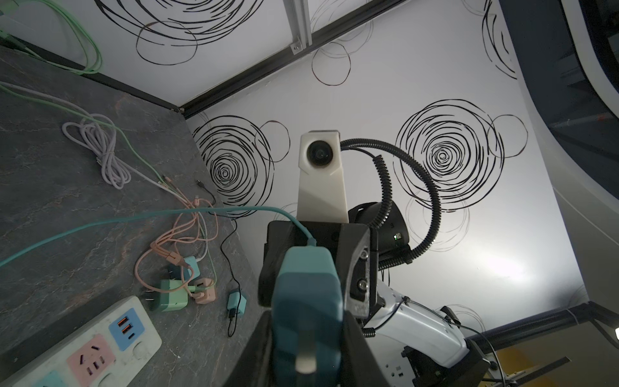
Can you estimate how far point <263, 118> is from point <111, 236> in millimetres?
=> 497 millimeters.
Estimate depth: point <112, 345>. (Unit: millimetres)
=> 247 millimeters.
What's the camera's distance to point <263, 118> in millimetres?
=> 695 millimeters.
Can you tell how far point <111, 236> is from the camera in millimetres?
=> 320 millimeters.
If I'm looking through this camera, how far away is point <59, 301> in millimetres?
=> 242 millimeters.
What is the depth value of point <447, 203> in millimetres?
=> 677 millimeters.
